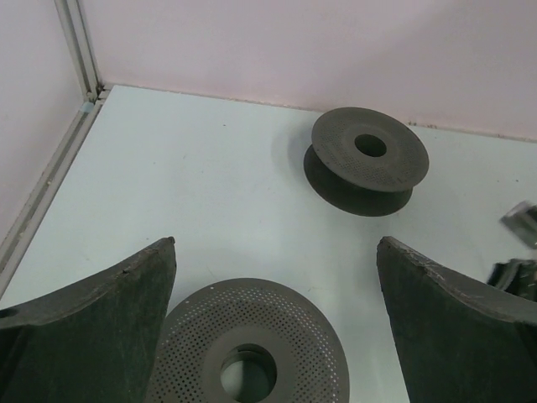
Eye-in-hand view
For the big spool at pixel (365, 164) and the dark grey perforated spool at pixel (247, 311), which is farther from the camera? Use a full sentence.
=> Between the dark grey perforated spool at pixel (247, 311) and the big spool at pixel (365, 164), the one that lies farther from the camera is the big spool.
